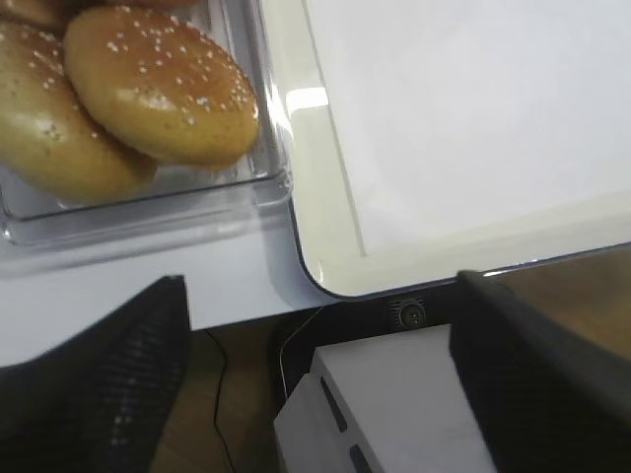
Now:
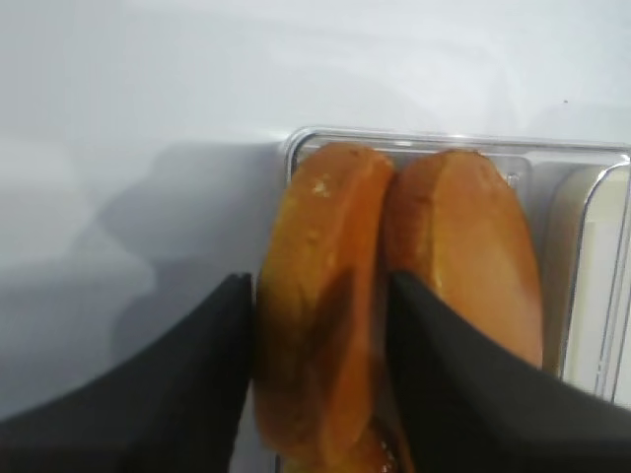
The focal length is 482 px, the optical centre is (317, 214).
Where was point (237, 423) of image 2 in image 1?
on the gripper
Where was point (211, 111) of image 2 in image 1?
out of view
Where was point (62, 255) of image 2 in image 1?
out of view
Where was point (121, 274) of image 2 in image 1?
out of view
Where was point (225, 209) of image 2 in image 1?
out of view
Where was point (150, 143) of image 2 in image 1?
out of view
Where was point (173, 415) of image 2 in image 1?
on the gripper
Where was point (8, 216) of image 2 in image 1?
out of view
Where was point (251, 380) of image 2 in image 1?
on the gripper
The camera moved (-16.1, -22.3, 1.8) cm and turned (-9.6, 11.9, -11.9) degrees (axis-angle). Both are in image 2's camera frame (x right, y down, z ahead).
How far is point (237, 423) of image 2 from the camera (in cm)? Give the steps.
Same point in image 1: it moves with the camera, so can't triangulate
Depth ≈ 10.5 cm
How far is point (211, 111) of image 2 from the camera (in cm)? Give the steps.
Same point in image 1: out of view, so can't triangulate
Depth ≈ 17.4 cm
